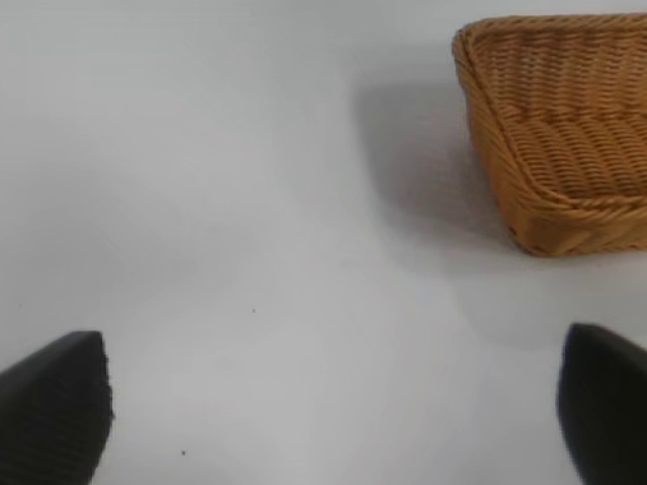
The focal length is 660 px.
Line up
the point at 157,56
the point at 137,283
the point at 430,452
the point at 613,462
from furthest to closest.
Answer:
the point at 157,56 > the point at 137,283 > the point at 430,452 > the point at 613,462

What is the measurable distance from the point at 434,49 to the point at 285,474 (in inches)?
16.27

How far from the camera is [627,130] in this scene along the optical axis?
527mm

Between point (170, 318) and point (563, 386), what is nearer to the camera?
point (563, 386)

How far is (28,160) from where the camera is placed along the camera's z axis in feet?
1.608

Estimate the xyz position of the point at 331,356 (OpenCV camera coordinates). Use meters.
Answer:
(0.005, 0.069, 0.397)

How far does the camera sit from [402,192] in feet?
1.603

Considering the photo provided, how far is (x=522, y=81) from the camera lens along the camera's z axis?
1.686 ft

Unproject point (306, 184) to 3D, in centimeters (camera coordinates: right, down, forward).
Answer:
(-1.2, -4.3, 48.8)

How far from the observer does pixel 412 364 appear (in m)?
0.397

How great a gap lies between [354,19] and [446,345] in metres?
0.359

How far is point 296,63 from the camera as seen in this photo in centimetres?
58.3

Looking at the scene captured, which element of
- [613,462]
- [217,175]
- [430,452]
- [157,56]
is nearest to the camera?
[613,462]

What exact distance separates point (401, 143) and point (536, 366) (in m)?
0.209

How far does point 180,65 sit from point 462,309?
324 millimetres

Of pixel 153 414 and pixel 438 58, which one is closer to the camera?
pixel 153 414

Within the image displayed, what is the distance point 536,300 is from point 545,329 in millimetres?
22

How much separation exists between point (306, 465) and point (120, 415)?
106 millimetres

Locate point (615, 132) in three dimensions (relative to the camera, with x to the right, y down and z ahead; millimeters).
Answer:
(236, -89, 527)

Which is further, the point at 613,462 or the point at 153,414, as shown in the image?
the point at 153,414

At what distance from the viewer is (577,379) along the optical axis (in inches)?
4.58

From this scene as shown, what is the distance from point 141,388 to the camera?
379mm

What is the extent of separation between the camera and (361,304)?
42.3cm
